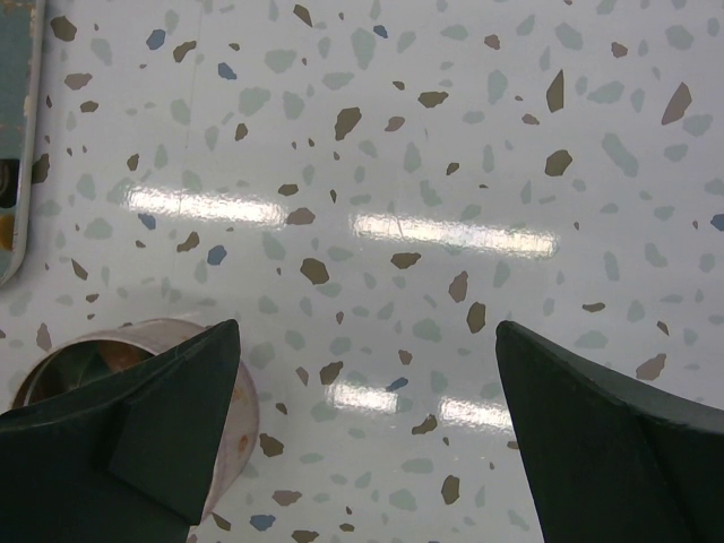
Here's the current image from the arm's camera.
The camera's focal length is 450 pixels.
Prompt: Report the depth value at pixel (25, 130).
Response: about 31.0 centimeters

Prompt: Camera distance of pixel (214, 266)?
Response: about 31.1 centimeters

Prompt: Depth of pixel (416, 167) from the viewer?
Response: about 29.4 centimeters

